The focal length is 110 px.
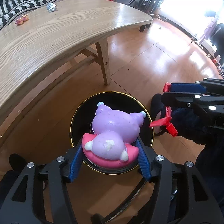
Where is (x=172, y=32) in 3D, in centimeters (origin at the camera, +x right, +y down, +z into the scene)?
(125.1, -160.5, 142.4)

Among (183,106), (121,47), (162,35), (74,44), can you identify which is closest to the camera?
(183,106)

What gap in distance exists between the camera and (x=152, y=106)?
0.586 metres

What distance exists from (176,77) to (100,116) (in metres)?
0.993

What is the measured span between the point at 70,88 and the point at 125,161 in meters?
0.592

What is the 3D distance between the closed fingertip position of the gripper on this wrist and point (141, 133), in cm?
24.5

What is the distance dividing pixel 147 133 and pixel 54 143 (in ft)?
1.438

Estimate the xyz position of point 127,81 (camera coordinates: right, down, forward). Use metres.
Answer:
(0.104, -0.203, 0.677)

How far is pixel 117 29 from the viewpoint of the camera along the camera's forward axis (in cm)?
17.6

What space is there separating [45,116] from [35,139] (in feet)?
0.473

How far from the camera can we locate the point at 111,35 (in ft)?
0.582

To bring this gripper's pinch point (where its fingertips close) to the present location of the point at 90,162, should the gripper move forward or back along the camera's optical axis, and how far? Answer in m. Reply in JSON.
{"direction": "forward", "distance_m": 0.116}

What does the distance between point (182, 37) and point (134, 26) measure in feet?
7.981

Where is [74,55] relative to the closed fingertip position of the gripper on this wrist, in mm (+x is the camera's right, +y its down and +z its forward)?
(-56, -125, 13)

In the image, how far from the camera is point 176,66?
0.892 metres

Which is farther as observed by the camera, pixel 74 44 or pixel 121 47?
pixel 121 47

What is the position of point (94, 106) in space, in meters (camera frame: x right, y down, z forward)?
(-0.058, -0.019, 0.361)

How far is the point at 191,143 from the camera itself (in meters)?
0.601

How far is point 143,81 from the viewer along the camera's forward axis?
0.704 meters

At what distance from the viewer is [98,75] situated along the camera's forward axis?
0.653m

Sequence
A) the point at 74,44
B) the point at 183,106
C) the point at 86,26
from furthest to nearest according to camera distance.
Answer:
the point at 86,26 > the point at 74,44 > the point at 183,106

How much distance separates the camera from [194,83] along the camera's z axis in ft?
0.365

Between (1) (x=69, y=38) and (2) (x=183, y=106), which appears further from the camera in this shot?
(1) (x=69, y=38)

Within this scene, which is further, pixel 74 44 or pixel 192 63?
pixel 192 63

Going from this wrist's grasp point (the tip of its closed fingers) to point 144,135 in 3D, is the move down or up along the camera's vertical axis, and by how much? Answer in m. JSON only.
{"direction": "down", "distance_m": 0.044}

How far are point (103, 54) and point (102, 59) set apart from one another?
28 millimetres

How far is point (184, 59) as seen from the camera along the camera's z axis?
1.023 meters
